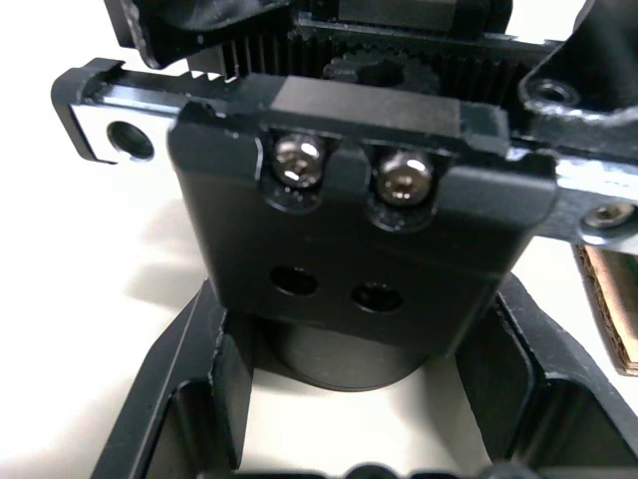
Input: Which one's further back, point (333, 393) or point (218, 337)?
Output: Point (333, 393) is the more distant one.
Input: Which one's further back, point (297, 275) or point (27, 400)?
Output: Point (27, 400) is the more distant one.
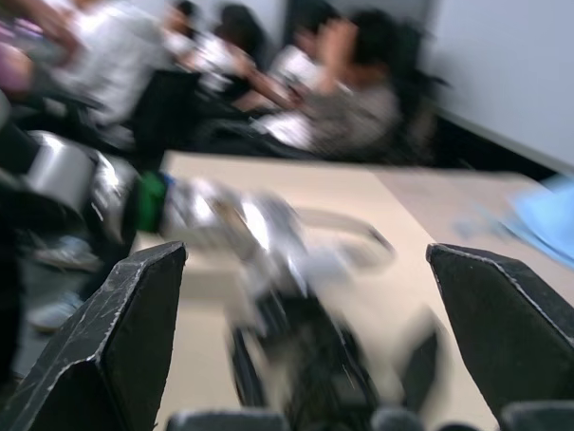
Input: Which one's further back, point (290, 370) or point (205, 237)?
Output: Point (205, 237) is the more distant one.
Input: Which one's further back, point (141, 418) or point (452, 223)?
Output: Point (452, 223) is the more distant one.
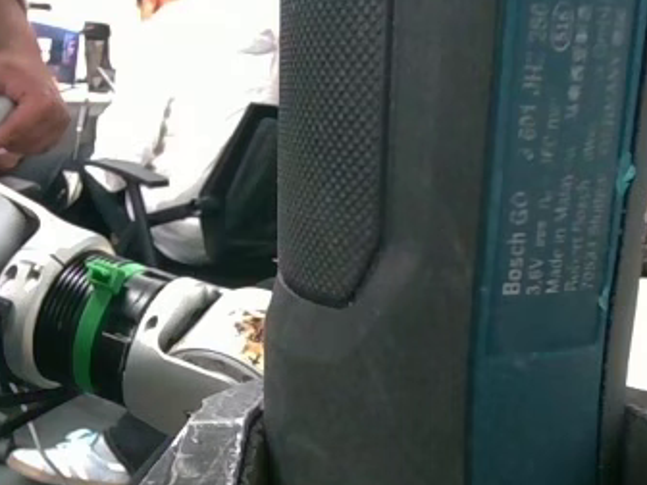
Input: Which one's further back, point (212, 382) or point (540, 189)?
Output: Point (212, 382) is the more distant one.
Input: Which one's further back, point (52, 278) or point (322, 318)?
Output: Point (52, 278) is the more distant one.
